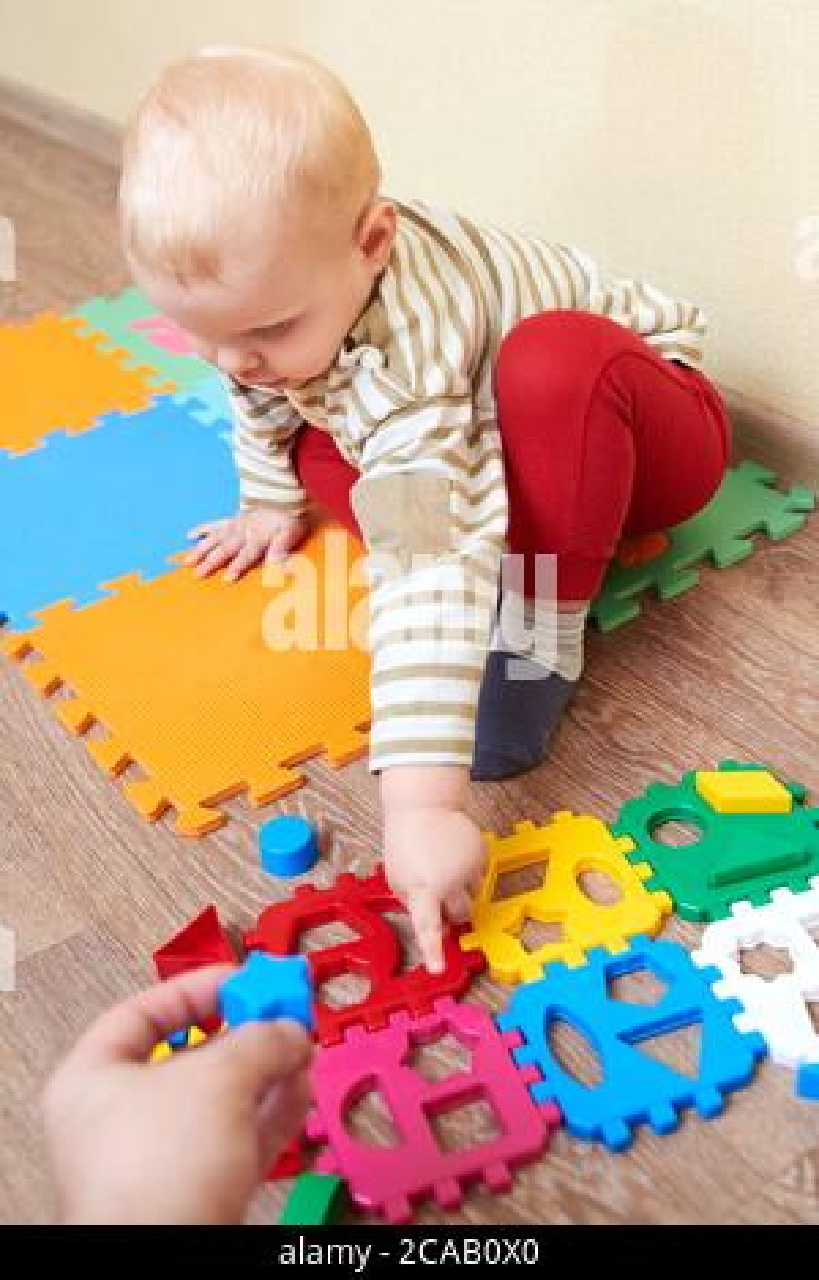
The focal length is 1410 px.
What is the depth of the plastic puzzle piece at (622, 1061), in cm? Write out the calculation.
Opposite edges: (535, 1098), (727, 1002)
Actual size: about 10.9 cm
Apparent size = sqrt((727 - 535)^2 + (1098 - 1002)^2) = 215 px
Depth = focal length * actual size / apparent size = 1410 * 10.9 / 215 = 71.5 cm
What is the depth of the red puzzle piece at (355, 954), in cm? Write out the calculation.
Opposite edges: (247, 935), (483, 969)
Actual size: about 13.2 cm
Apparent size = sqrt((483 - 247)^2 + (969 - 935)^2) = 238 px
Depth = focal length * actual size / apparent size = 1410 * 13.2 / 238 = 78.2 cm
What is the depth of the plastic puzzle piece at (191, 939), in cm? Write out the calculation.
Opposite edges: (152, 961), (231, 936)
Actual size: about 4.6 cm
Apparent size = sqrt((231 - 152)^2 + (961 - 936)^2) = 83 px
Depth = focal length * actual size / apparent size = 1410 * 4.6 / 83 = 78.1 cm
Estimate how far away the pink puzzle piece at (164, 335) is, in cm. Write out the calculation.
Opposite edges: (132, 322), (196, 352)
Actual size: about 7.4 cm
Apparent size = sqrt((196 - 132)^2 + (352 - 322)^2) = 71 px
Depth = focal length * actual size / apparent size = 1410 * 7.4 / 71 = 147.0 cm
